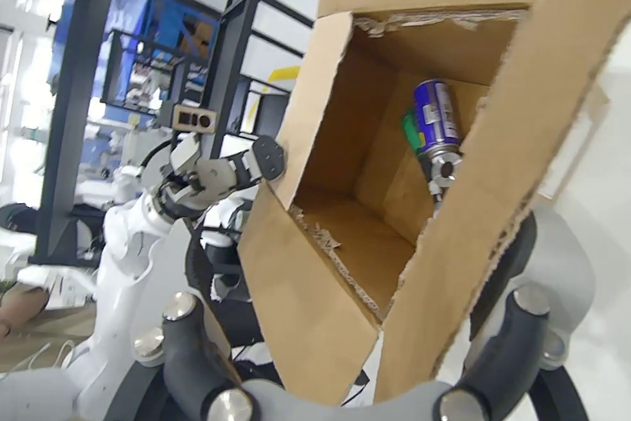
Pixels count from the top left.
Q1. Hey, quick question: would the blue can at <434, 106> be too wide for the gripper if the fingers open to 9cm?
A1. no

Q2. Without touching the camera, which way should the blue can at <434, 106> be moved sideways so that it's centred horizontally in the frame?
A2. left

